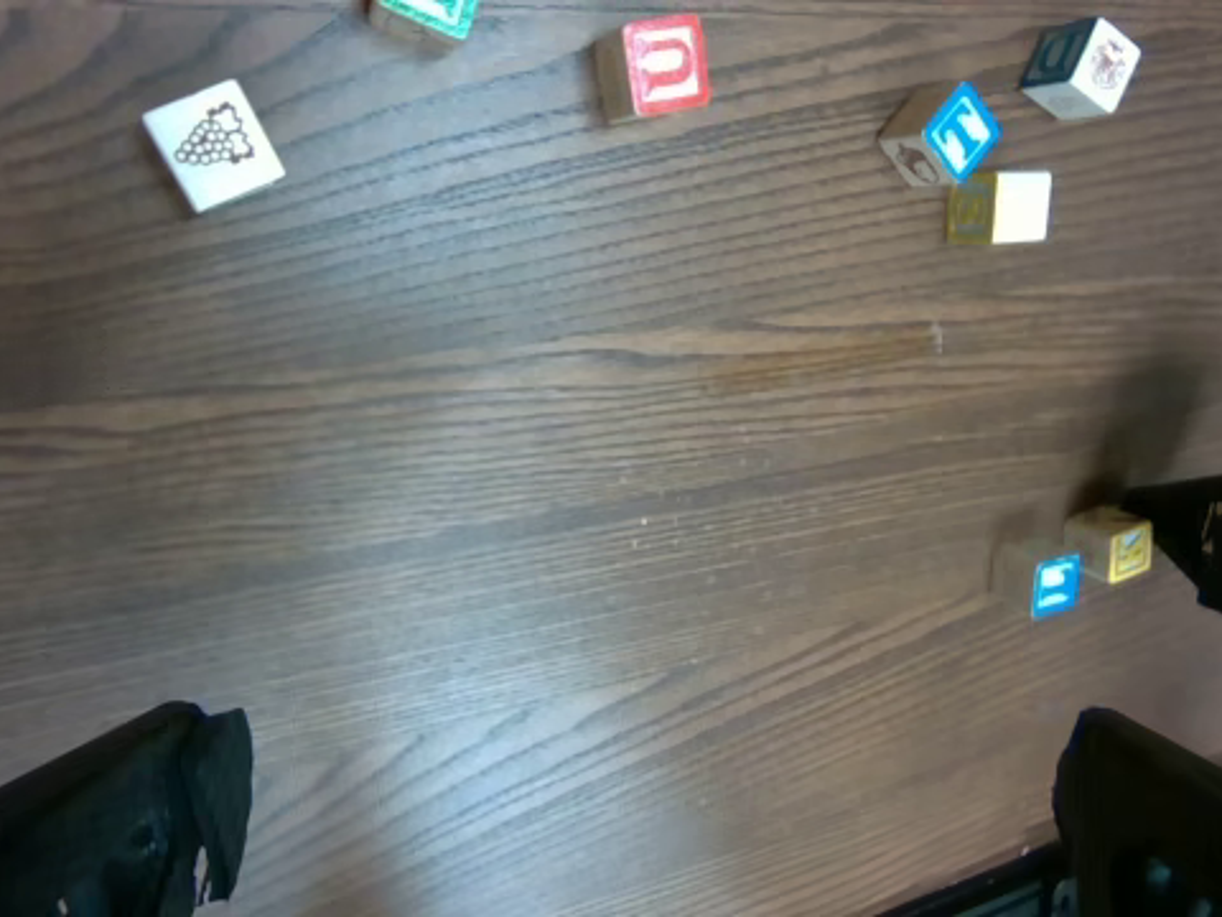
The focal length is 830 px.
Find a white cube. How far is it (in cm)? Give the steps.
Pixel: (1083, 64)
Edge pixels: (1036, 47), (1124, 91)
Size in the image = sqrt((1124 - 1036)^2 + (91 - 47)^2) = 98 px
Real size: about 4.3 cm
Depth = focal length * real size / size in the image = 830 * 4.3 / 98 = 36.4 cm
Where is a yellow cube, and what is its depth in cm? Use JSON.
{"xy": [1106, 533], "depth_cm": 44.5}
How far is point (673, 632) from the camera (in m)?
0.39
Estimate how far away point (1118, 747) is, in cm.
8.4
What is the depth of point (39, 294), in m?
0.27
